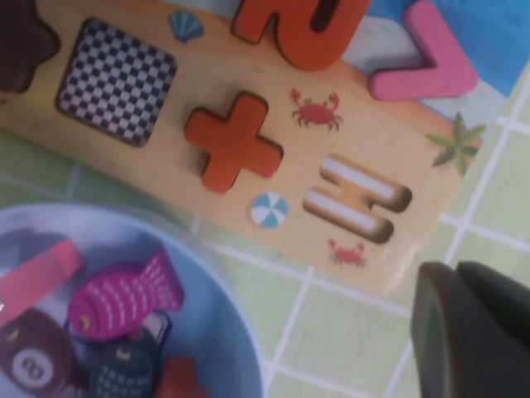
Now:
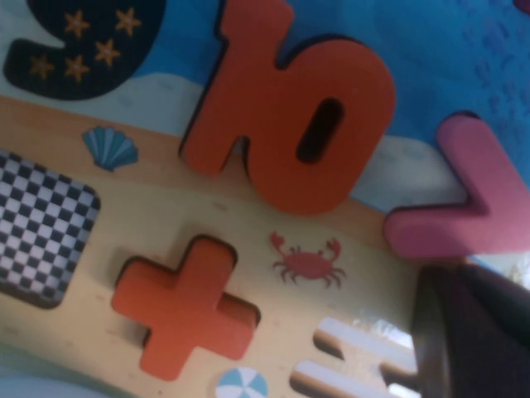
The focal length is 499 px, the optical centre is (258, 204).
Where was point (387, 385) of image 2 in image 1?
[368, 203]
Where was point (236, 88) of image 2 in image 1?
out of view
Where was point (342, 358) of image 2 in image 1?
[337, 183]
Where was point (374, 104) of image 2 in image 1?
out of view
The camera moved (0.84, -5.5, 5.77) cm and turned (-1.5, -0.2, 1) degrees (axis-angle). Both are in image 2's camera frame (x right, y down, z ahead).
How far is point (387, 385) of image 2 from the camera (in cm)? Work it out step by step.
In image 1: (368, 203)
Lens distortion: small
With the camera's turn undone = (368, 203) rotated by (1.5, 0.2, -1) degrees = (370, 188)
Shift in y = 188 - 385 = -197 px
Pixels from centre = 188 - 204 = -16 px
Depth = (focal length × move down - pixels from centre × move ahead) / shift = (499 × (-5.5) - (-16) × 5.77) / (-197) = (-2744.5 - (-92.32)) / (-197) = -2652.18 / (-197) = 13.5 cm
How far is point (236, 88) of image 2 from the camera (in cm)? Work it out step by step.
In image 1: out of view, so can't triangulate
Depth ≈ 11.2 cm
